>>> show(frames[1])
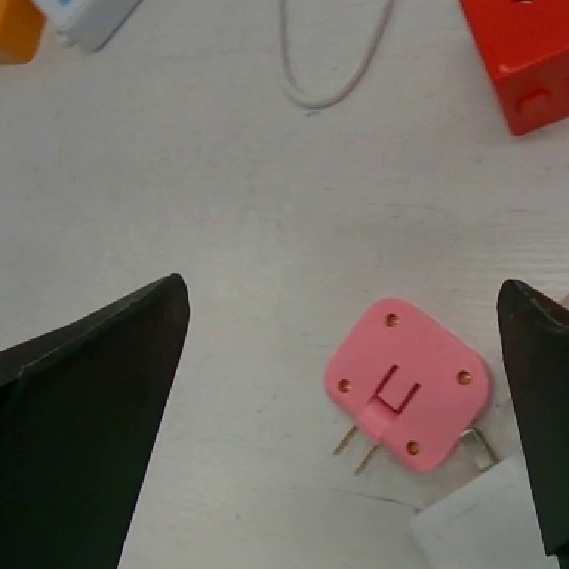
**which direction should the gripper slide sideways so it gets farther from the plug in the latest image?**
Left

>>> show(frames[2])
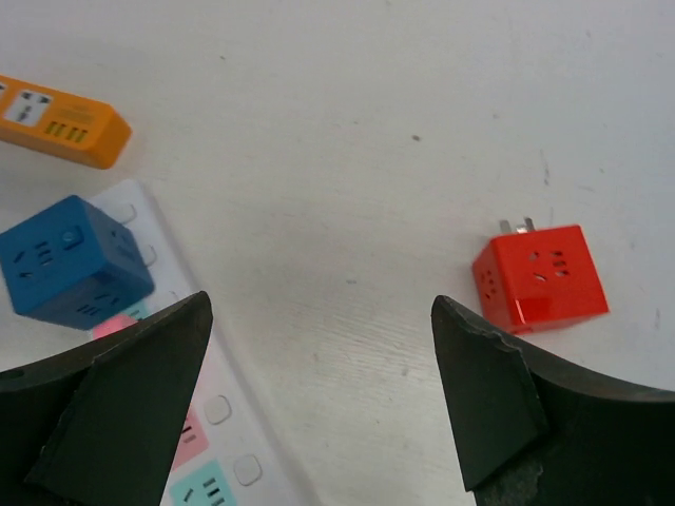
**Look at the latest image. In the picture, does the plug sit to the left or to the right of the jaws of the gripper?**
Left

